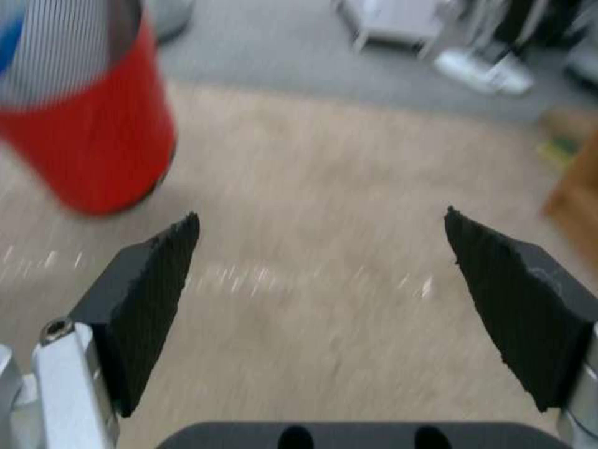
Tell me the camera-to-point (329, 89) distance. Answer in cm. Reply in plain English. Looking through the camera, point (329, 89) is about 100.0 centimetres away.
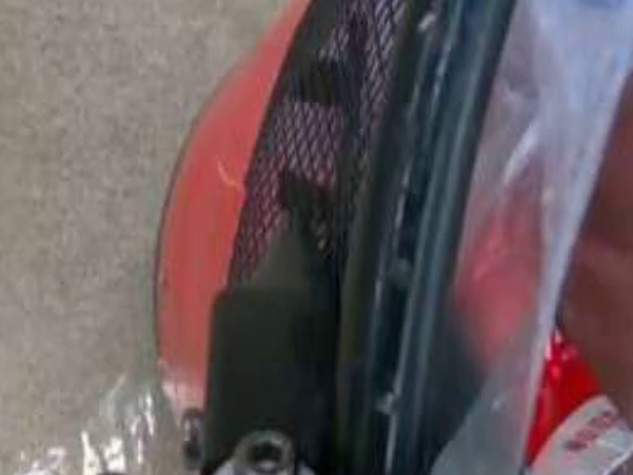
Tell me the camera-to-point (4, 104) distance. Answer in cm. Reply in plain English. Looking through the camera, point (4, 104) is about 36.6 centimetres away.
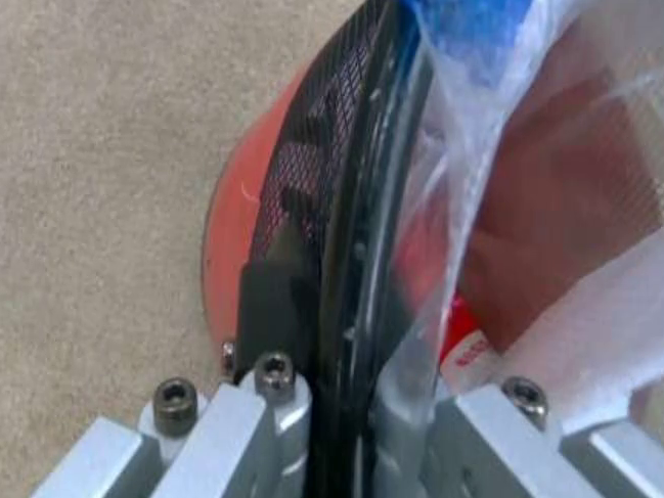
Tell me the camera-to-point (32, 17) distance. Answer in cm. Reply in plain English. Looking through the camera, point (32, 17) is about 37.0 centimetres away.
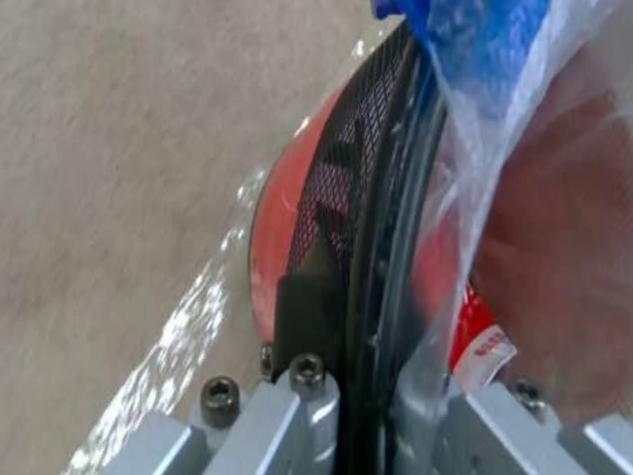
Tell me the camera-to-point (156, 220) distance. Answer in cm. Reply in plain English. Looking through the camera, point (156, 220) is about 38.5 centimetres away.
